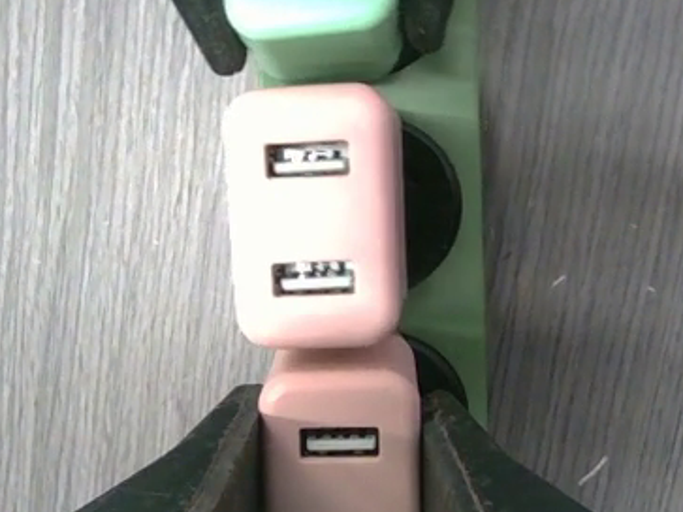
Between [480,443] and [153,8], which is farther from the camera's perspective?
[153,8]

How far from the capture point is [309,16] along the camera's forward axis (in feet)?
0.393

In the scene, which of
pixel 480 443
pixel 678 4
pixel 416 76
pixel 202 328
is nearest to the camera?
pixel 480 443

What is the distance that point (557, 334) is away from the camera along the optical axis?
19.7 centimetres

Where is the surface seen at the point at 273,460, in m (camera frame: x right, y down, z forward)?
(-0.011, 0.032, 0.125)

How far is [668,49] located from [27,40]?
0.156 metres

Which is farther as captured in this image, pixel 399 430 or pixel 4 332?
pixel 4 332

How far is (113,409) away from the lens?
215 mm

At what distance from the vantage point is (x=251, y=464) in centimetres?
11.6

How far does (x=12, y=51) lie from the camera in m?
0.210

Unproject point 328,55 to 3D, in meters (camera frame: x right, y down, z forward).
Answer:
(-0.002, -0.031, 0.129)

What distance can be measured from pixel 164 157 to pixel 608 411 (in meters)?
0.127

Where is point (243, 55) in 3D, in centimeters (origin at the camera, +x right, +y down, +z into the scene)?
(-1.6, -3.3, 13.8)

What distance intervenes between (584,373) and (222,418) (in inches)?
4.22

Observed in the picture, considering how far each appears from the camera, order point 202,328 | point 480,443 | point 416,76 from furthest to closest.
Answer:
1. point 202,328
2. point 416,76
3. point 480,443

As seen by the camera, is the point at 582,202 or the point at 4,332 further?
the point at 4,332

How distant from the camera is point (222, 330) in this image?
209mm

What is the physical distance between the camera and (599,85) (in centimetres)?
19.1

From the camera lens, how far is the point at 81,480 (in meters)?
0.219

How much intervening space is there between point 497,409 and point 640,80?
0.280 feet

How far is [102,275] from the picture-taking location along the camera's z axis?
8.35 inches

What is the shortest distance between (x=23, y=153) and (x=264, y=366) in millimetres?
83

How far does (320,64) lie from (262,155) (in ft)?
0.066
